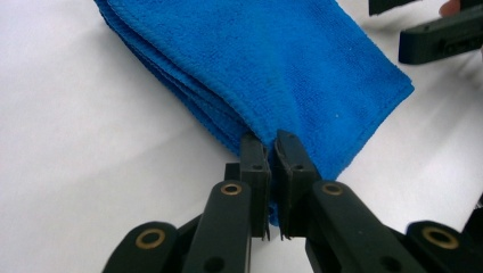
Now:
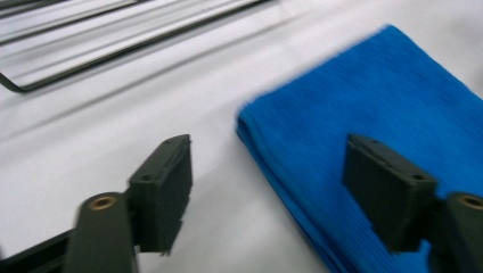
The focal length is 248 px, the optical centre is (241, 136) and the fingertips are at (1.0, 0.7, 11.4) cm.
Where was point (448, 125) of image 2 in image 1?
[311, 30]
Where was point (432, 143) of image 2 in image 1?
[293, 41]
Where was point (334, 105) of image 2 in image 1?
out of view
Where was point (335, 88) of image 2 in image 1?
out of view
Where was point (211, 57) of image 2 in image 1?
out of view
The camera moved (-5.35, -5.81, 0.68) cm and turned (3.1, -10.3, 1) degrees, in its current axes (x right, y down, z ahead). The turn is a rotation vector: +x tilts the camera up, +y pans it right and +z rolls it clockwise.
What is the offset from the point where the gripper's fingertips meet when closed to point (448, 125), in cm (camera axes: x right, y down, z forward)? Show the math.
In image 1: (311, 30)
Lens distortion: small
Without the rotation = (311, 30) rotated by (-3.1, 10.3, -1) degrees = (358, 37)
Shift in x = 358 − 448 = -90 px
Pixels from centre = 358 − 241 = 117 px
Depth = (focal length × move right − pixels from centre × move ahead) / shift = (248 × (-5.35) − 117 × 0.68) / (-90) = (-1326.8 − 79.56) / (-90) = -1406.36 / (-90) = 15.6 cm
Right of the camera = (x − centre x) × depth / focal length = (448 − 241) × 15.6 / 248 = 13.0 cm
Down from the camera = (y − centre y) × depth / focal length = (125 − 136) × 15.6 / 248 = -0.7 cm
Offset = (right, down, depth) − fingertips = (13.0, -0.7, 15.6) − (1.0, 0.7, 11.4) = (12.0, -1.4, 4.2) cm
Between the fingers? no
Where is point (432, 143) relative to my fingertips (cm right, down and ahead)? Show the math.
In image 1: (293, 41)
Lens distortion: small
Without the rotation = (293, 41) rotated by (-3.1, 10.3, -1) degrees = (339, 50)
Shift in x = 339 − 432 = -93 px
Pixels from centre = 339 − 241 = 98 px
Depth = (focal length × move right − pixels from centre × move ahead) / shift = (248 × (-5.35) − 98 × 0.68) / (-93) = (-1326.8 − 66.64) / (-93) = -1393.44 / (-93) = 15.0 cm
Right of the camera = (x − centre x) × depth / focal length = (432 − 241) × 15.0 / 248 = 11.6 cm
Down from the camera = (y − centre y) × depth / focal length = (143 − 136) × 15.0 / 248 = 0.4 cm
Offset = (right, down, depth) − fingertips = (11.6, 0.4, 15.0) − (1.0, 0.7, 11.4) = (10.6, -0.3, 3.6) cm
Between the fingers? no
